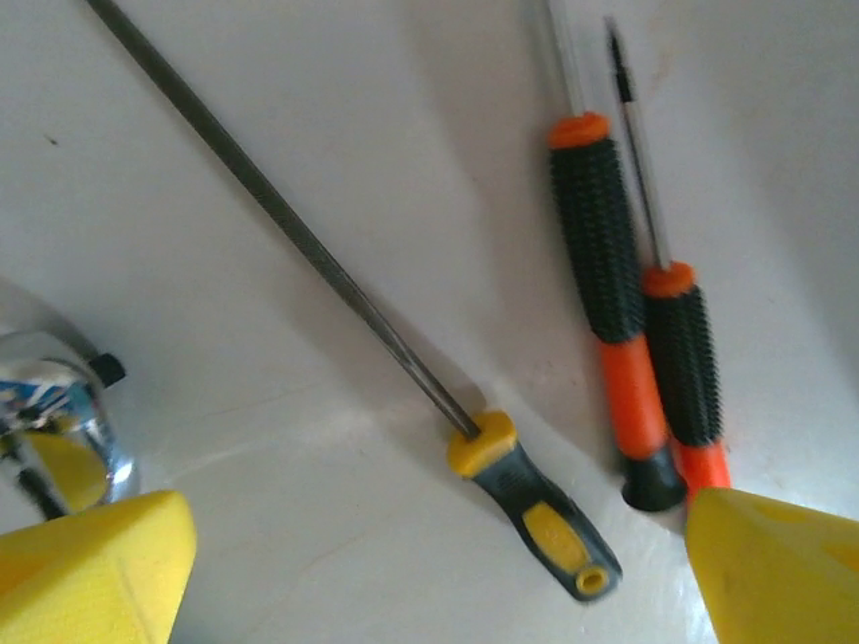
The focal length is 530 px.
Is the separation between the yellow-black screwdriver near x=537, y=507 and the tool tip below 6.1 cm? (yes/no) yes
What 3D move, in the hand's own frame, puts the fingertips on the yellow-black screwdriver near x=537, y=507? right 2.3 cm, down 2.0 cm, forward 2.3 cm
